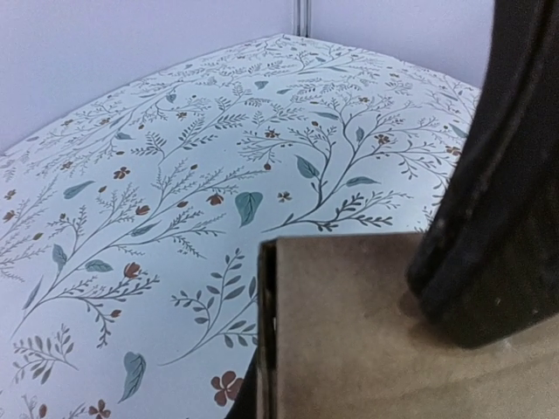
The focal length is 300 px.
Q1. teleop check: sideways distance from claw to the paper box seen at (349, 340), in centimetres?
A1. Approximately 1.1 centimetres right.

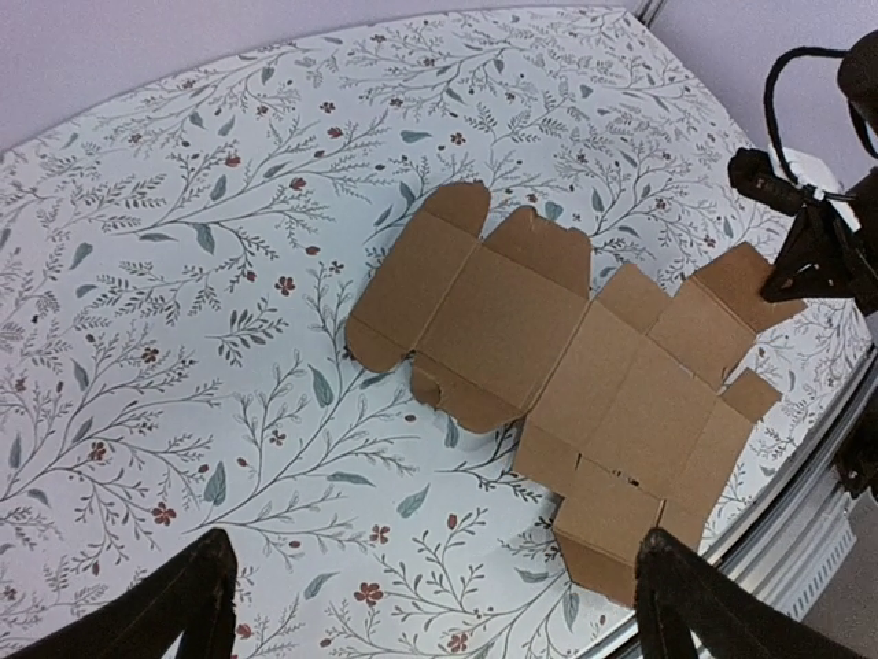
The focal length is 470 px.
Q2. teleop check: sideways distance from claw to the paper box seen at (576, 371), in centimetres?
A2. Approximately 10.6 centimetres right.

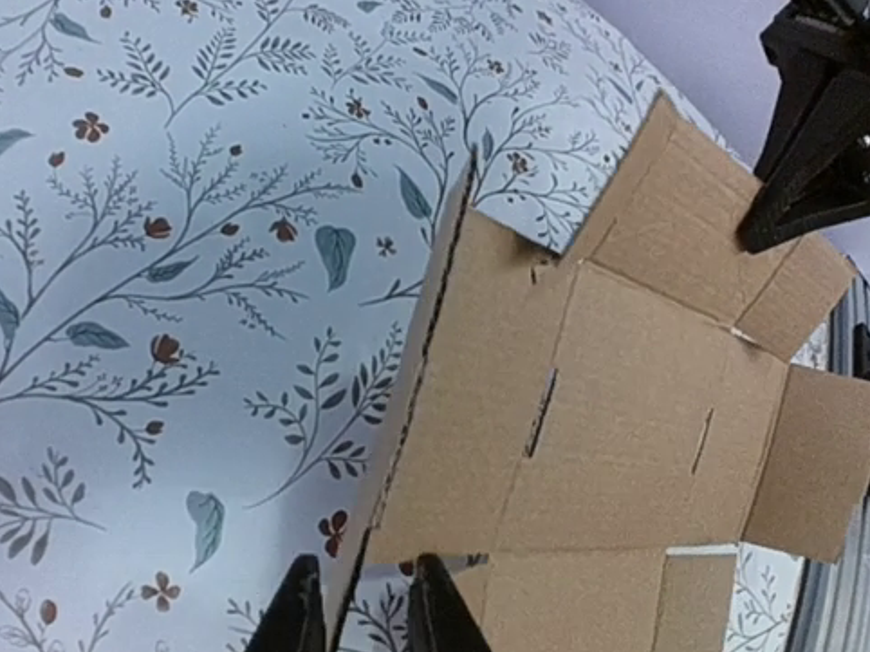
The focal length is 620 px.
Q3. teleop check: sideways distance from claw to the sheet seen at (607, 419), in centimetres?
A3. Approximately 8.2 centimetres right.

